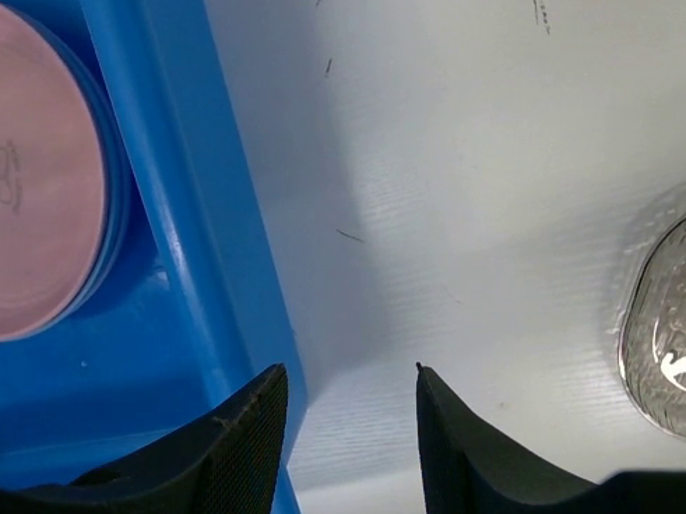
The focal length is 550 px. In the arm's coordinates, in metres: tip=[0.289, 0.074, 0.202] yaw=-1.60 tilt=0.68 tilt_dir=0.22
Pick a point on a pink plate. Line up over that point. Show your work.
Pink plate: pixel (10, 199)
Going straight down, the gripper lands at: (424, 273)
Offset right in the image: about -0.250 m
Offset up in the image: about 0.044 m
Image right, in the arm's axes = (cos(yaw), sin(yaw)) = (cos(-1.60), sin(-1.60)) = (-0.029, -1.000)
Image up, in the arm's axes = (-sin(yaw), cos(yaw)) = (1.000, -0.029)
Move = offset right * image right + offset up * image up = -0.250 * (-0.029, -1.000) + 0.044 * (1.000, -0.029) = (0.051, 0.249) m
New position = tip + move = (0.289, 0.074) + (0.051, 0.249) = (0.340, 0.323) m
Distance to move = sqrt(0.051^2 + 0.249^2) = 0.254 m
Lined up to begin with (within 0.02 m)? 0.254 >= 0.02, so no
